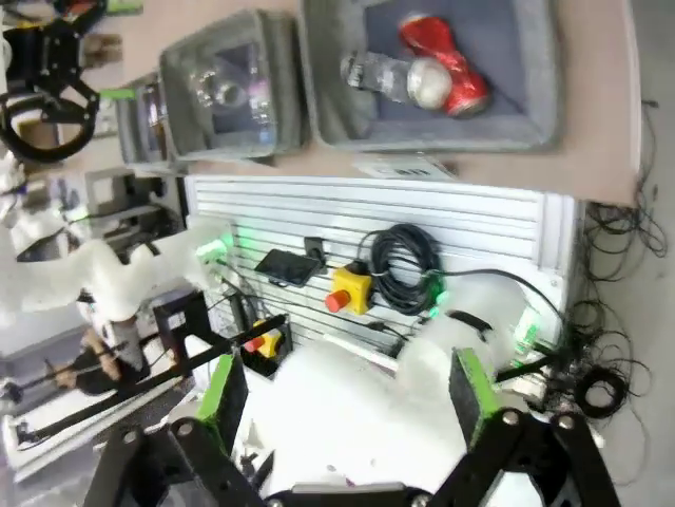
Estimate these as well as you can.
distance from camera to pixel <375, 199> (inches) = 28
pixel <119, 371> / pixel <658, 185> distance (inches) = 134
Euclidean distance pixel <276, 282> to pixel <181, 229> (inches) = 67
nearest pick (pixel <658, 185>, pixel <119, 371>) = pixel <658, 185>
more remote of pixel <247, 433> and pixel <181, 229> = pixel <181, 229>
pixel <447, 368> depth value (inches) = 15
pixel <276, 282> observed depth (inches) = 30
